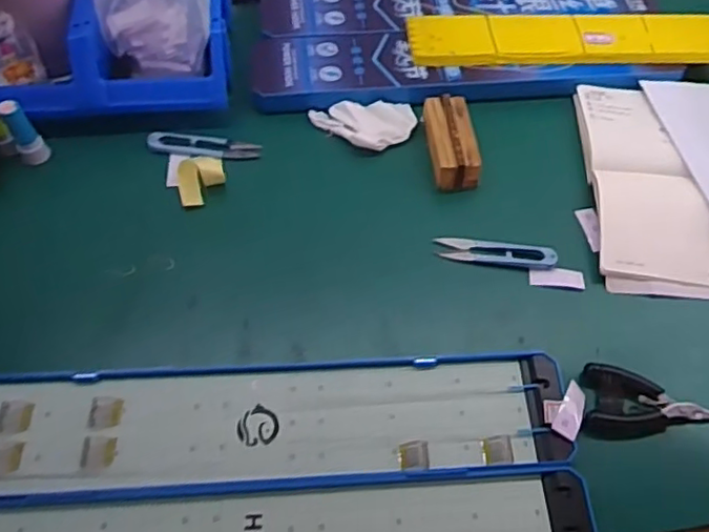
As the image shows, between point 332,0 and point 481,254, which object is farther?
point 332,0

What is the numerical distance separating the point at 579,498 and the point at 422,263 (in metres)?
0.223

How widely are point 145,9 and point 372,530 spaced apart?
20.39 inches

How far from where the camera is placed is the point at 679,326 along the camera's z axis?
527mm

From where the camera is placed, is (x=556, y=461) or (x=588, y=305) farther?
(x=588, y=305)

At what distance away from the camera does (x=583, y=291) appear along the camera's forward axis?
54.3 cm

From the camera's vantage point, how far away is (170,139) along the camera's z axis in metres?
0.622

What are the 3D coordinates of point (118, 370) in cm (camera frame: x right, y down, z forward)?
(-17.9, 7.9, 51.0)

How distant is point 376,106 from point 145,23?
9.20 inches

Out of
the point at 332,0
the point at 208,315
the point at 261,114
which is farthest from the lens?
the point at 332,0

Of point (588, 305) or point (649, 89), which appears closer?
point (588, 305)

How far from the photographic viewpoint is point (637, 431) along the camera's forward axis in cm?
47.9

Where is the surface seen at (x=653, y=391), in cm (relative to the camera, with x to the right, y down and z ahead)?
(22.7, 9.5, 48.3)

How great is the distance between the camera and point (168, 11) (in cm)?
64.9

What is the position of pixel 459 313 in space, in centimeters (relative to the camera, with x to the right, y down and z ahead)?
(8.6, 3.9, 53.2)

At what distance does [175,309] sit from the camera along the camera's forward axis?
0.535m

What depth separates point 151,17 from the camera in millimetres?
646

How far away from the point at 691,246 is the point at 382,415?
0.313m

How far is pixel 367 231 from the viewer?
576mm

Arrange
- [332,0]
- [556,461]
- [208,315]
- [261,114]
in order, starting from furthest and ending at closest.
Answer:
[332,0]
[261,114]
[208,315]
[556,461]

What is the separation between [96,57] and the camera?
61.0cm

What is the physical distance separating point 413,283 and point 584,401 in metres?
0.165

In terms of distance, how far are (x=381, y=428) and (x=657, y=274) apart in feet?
0.898
